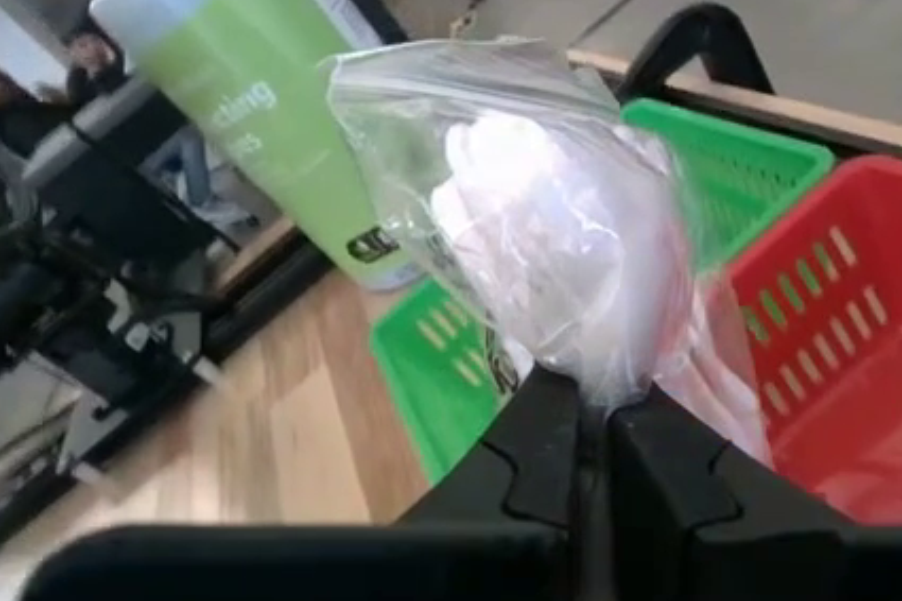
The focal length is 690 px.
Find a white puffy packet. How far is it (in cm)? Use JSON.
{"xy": [525, 190], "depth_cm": 10.0}
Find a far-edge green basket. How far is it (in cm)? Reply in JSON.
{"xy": [752, 168], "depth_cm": 23.8}
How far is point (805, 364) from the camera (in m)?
0.205
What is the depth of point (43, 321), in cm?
44.2
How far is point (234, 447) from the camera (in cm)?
40.0
